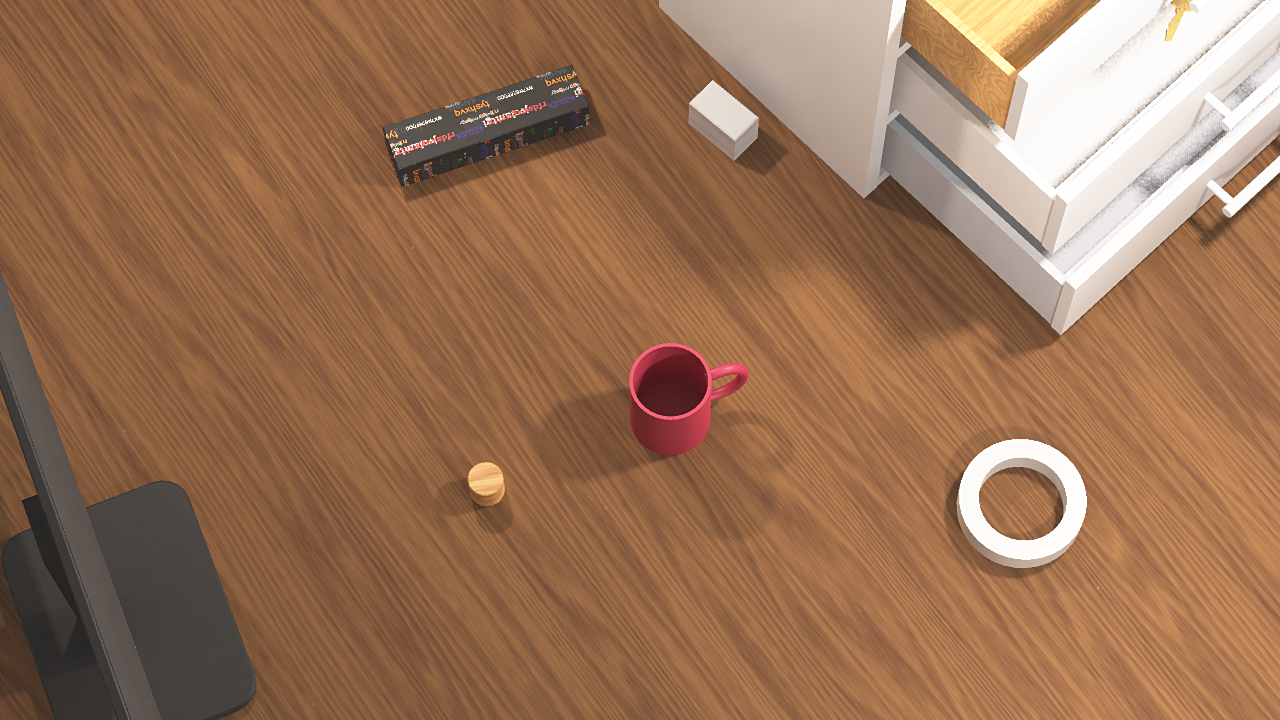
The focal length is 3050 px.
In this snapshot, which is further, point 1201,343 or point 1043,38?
point 1201,343

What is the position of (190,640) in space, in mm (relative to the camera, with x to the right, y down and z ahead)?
(-383, 239, 2597)

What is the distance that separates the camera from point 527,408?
2684mm

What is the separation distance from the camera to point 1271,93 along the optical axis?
104.58 inches

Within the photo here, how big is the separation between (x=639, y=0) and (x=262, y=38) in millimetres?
351

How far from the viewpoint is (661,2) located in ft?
9.243

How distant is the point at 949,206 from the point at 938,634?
14.94 inches

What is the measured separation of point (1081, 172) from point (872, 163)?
10.14 inches

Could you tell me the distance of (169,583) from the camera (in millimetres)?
2616

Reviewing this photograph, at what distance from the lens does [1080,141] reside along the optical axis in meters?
2.616

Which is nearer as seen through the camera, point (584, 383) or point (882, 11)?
point (882, 11)

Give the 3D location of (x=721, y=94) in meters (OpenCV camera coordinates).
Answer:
(0.073, -0.239, 2.748)

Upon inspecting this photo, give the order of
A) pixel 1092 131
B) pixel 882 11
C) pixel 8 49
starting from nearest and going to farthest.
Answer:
pixel 882 11 < pixel 1092 131 < pixel 8 49

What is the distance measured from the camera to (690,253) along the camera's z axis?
2.738m

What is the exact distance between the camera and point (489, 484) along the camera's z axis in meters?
2.627

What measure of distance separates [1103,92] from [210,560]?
86.9 centimetres

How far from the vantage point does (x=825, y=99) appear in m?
2.665
